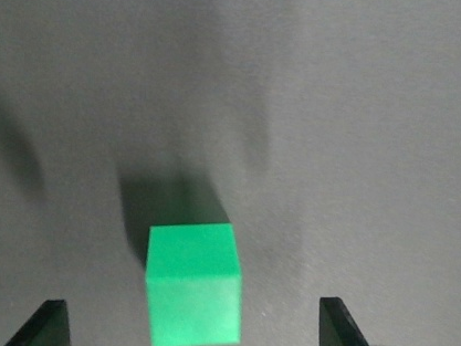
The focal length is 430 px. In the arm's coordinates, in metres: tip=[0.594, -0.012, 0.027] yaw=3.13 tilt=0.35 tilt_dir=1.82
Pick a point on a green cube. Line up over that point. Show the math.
Green cube: pixel (194, 284)
Spot straight below the gripper: (195, 327)
Error right in the picture ≈ 0.001 m
Error up in the picture ≈ 0.023 m
Picture right, in the arm's axes = (cos(yaw), sin(yaw)) = (cos(3.13), sin(3.13)) = (-1.000, 0.012)
Picture up, in the arm's axes = (-sin(yaw), cos(yaw)) = (-0.012, -1.000)
Move = error right · picture right + error up · picture up = 0.001 · (-1.000, 0.012) + 0.023 · (-0.012, -1.000) = (-0.001, -0.023) m
New position = tip + move = (0.594, -0.012) + (-0.001, -0.023) = (0.593, -0.035) m
Distance to move = √((-0.001)² + (-0.023)²) = 0.023 m
Already lined up (within 0.02 m)? 0.023 ≥ 0.02, so no
